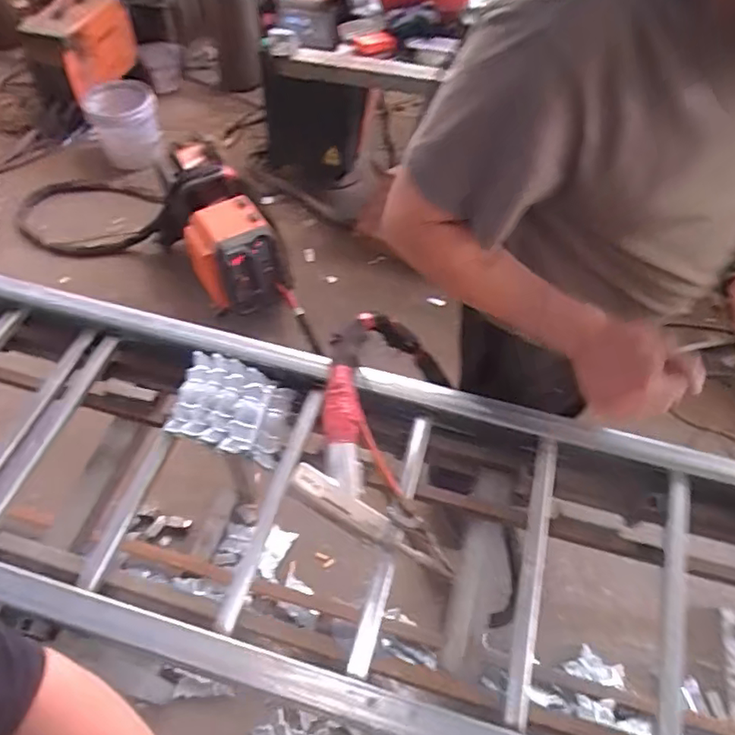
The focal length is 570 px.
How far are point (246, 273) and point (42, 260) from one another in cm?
105.3

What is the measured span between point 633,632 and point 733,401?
0.96 meters

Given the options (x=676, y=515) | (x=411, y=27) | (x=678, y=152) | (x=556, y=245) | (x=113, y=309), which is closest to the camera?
(x=678, y=152)

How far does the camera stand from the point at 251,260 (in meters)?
1.87

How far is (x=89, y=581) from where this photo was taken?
28.29 inches

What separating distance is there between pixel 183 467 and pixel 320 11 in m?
1.72

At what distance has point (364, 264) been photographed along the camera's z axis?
7.634 ft

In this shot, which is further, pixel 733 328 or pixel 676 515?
pixel 733 328

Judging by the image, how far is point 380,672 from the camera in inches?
26.90

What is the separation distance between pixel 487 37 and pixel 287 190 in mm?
2131

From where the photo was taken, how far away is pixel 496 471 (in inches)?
33.92

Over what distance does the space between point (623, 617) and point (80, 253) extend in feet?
7.64

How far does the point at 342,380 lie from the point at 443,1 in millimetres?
1603

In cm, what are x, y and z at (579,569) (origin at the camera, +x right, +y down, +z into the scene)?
(59.2, 56.2, 157.8)

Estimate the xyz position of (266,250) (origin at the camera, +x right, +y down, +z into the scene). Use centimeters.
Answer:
(-33.2, -38.7, 186.7)

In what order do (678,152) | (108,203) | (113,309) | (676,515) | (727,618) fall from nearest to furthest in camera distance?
(678,152) < (676,515) < (113,309) < (727,618) < (108,203)

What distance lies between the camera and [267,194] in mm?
2544

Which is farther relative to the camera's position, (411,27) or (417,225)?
(411,27)

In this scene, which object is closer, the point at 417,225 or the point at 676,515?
the point at 417,225

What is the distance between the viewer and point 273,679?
24.92 inches

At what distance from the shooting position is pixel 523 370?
0.89m

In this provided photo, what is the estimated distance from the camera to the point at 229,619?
681mm

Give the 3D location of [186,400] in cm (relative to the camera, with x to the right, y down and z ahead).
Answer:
(-26.8, 4.9, 83.9)
